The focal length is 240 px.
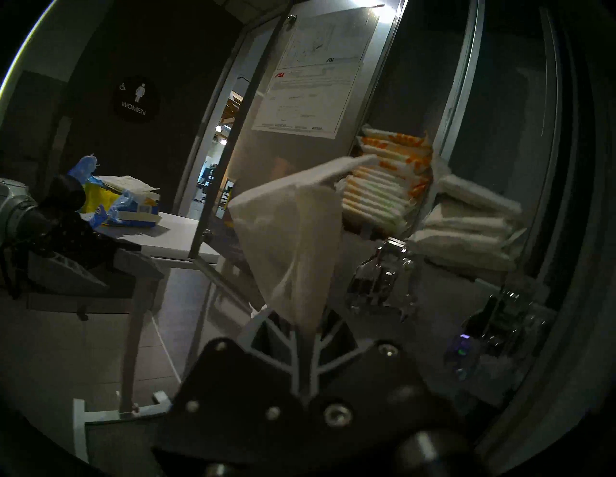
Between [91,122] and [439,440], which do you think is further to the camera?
[91,122]

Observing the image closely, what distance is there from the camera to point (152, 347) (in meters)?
1.465

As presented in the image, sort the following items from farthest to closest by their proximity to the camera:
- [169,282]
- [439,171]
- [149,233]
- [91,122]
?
[169,282] → [91,122] → [149,233] → [439,171]

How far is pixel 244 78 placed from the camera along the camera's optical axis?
273.7cm

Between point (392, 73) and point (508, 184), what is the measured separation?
0.750 feet

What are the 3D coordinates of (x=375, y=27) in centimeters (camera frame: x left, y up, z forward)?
(-11.9, 35.1, 33.4)

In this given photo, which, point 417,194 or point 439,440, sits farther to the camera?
point 417,194

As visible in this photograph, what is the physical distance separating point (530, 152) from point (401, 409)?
284 millimetres

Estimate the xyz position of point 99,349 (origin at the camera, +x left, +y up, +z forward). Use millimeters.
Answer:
(1279, -712, 1220)

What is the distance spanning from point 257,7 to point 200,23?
1.350ft

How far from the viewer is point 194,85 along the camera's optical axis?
1.483 m

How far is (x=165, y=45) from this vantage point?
4.078 feet

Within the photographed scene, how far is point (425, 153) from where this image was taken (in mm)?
256

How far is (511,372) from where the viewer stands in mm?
159

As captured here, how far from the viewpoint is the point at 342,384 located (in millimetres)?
62

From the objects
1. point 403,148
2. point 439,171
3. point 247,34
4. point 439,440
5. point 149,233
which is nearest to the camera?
point 439,440

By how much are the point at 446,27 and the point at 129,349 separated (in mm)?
1352

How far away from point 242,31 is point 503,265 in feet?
7.175

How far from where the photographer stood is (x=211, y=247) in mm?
533

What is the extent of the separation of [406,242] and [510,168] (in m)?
0.133

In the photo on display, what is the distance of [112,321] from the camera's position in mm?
1512

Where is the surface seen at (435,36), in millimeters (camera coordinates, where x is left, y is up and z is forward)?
(-242, 370, 353)
